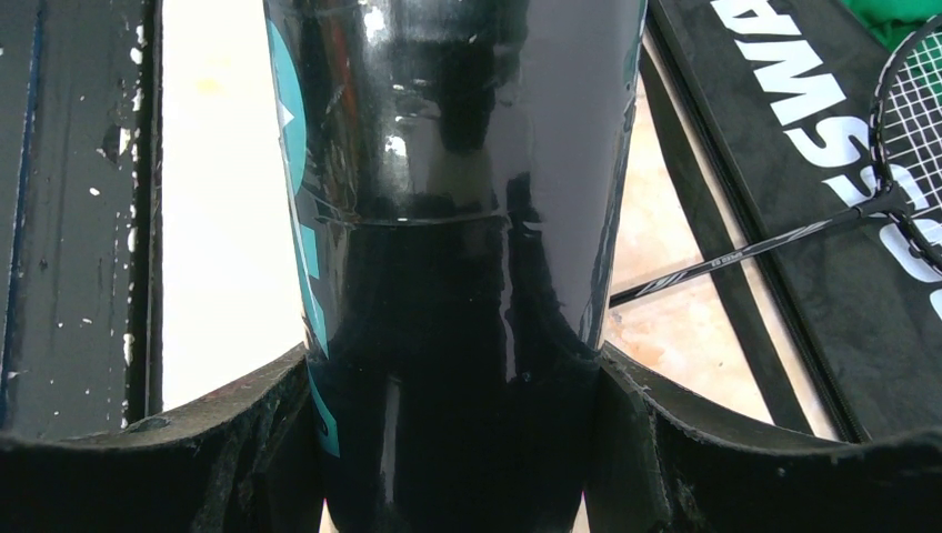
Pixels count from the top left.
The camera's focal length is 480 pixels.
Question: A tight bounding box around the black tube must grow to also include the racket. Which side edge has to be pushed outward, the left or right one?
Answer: Right

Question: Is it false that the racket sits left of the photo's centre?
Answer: Yes

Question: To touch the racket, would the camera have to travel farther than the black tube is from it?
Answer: Yes

